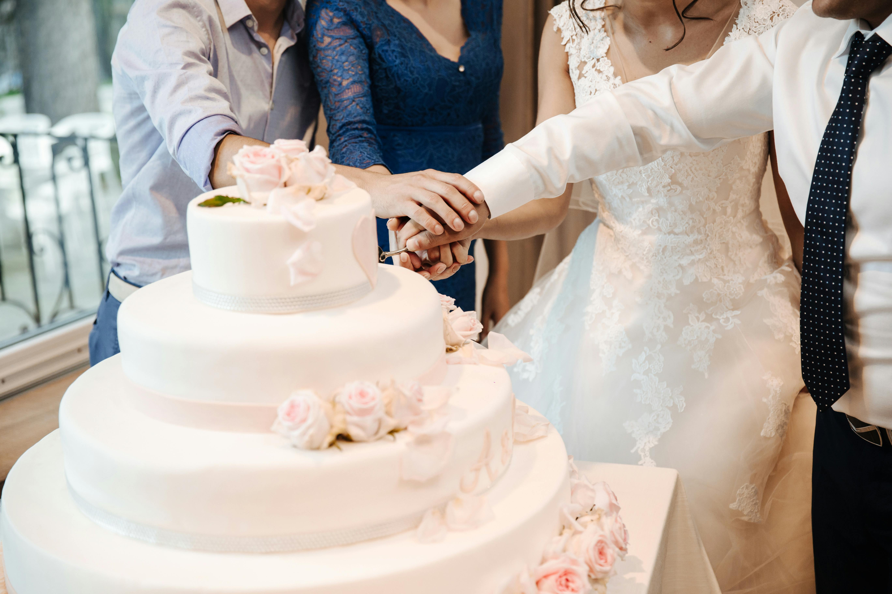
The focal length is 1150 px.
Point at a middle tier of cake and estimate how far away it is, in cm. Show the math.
Position in the image: (269, 470)
Opposite edges: (66, 474), (508, 463)
Apparent span = sqrt((508 - 66)^2 + (474 - 463)^2) = 442 px
Real span: about 39.1 cm
Distance = focal length * real span / apparent span = 1150 * 39.1 / 442 = 101.7 cm
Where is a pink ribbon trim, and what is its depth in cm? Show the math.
Position in the image: (228, 410)
Opposite edges: (137, 410), (440, 383)
Apparent span = sqrt((440 - 137)^2 + (410 - 383)^2) = 304 px
Real span: about 27.4 cm
Distance = focal length * real span / apparent span = 1150 * 27.4 / 304 = 103.7 cm
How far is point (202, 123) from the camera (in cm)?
139.3
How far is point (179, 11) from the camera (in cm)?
149.0
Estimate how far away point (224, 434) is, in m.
1.030
